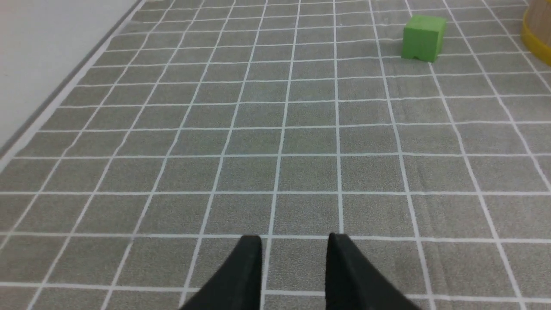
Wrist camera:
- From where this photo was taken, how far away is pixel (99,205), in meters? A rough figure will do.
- 0.30 m
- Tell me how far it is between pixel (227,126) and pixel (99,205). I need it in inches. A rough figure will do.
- 5 in
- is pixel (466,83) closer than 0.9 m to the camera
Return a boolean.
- true
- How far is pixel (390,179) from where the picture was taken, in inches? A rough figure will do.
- 11 in
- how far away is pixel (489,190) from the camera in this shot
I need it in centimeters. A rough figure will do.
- 27 cm
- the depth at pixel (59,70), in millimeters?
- 446 mm
